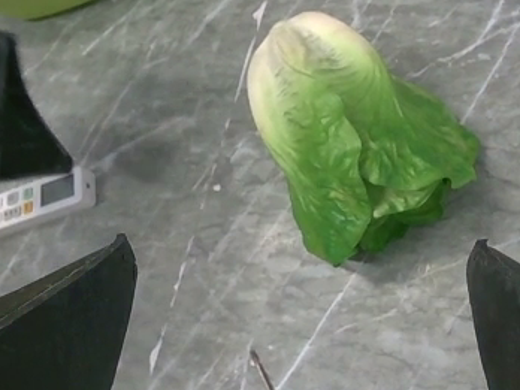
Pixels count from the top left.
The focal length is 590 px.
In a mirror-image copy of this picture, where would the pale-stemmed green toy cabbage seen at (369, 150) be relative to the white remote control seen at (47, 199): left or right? left
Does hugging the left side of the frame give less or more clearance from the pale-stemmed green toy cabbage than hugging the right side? more
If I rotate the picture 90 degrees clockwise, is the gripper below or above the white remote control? below
